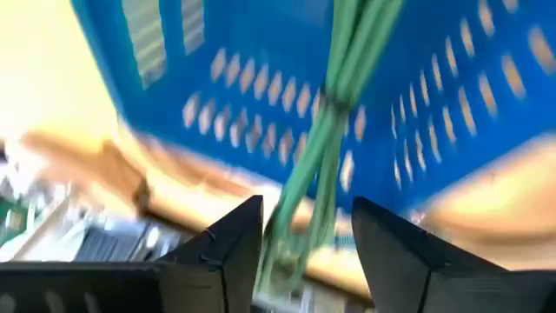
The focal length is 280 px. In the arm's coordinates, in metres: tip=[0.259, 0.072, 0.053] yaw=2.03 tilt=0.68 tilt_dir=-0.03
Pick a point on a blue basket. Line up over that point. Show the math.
Blue basket: pixel (213, 64)
Going straight down, the gripper lands at: (344, 104)
Gap right in the picture ~ -0.057 m
Gap up in the picture ~ 0.025 m
Picture right, in the arm's axes = (cos(yaw), sin(yaw)) = (cos(2.03), sin(2.03)) = (-0.443, 0.896)
Picture up, in the arm's axes = (-sin(yaw), cos(yaw)) = (-0.896, -0.443)
Move = gap right * picture right + gap up * picture up = -0.057 * (-0.443, 0.896) + 0.025 * (-0.896, -0.443) = (0.003, -0.062) m
New position = tip + move = (0.259, 0.072) + (0.003, -0.062) = (0.262, 0.010) m
Distance to move = sqrt(0.003**2 + (-0.062)**2) = 0.062 m
Already lined up (within 0.02 m)? 0.062 >= 0.02, so no
